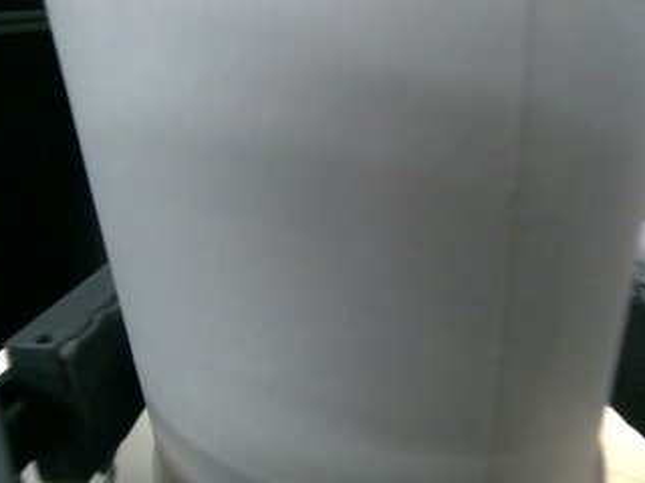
**Question:** Q: distance between pixel (27, 53) and pixel (73, 234)? In mm, please. A rough figure will do. Say it as you would aloud.
**Answer:** Three hundred ninety-three millimetres

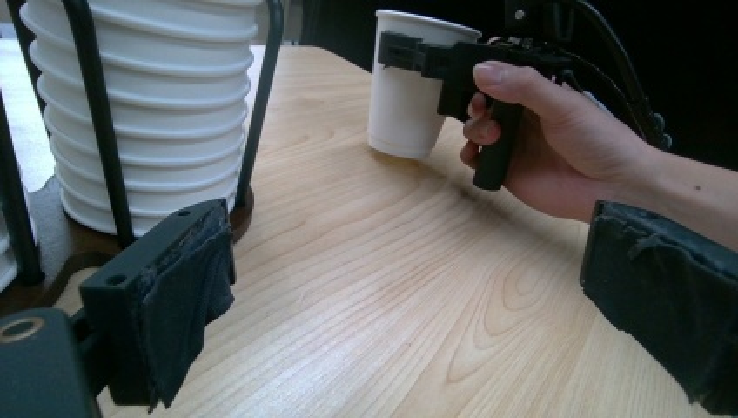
**Question:** Q: distance between pixel (587, 209) and pixel (173, 382)? In mm, please. A rough figure will do. Say it as you would aloud.
**Answer:** Two hundred seventy-eight millimetres

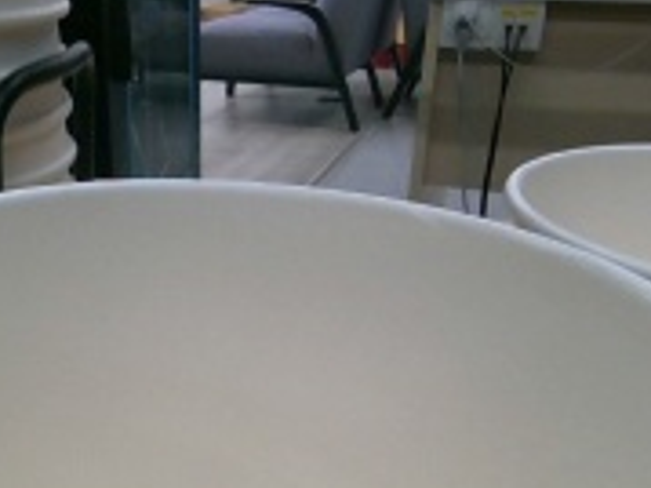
**Question:** Q: distance between pixel (132, 475) and pixel (234, 380)? In mm, please. A rough figure will do. Say it as you would aloud.
**Answer:** Eighteen millimetres

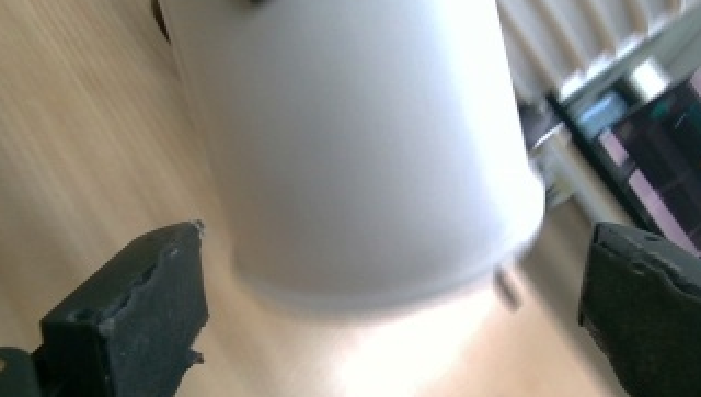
**Question:** Q: distance between pixel (141, 33) and pixel (119, 200)? In mm, please. A rough figure will do. Say it as you would aloud.
**Answer:** One hundred seventeen millimetres

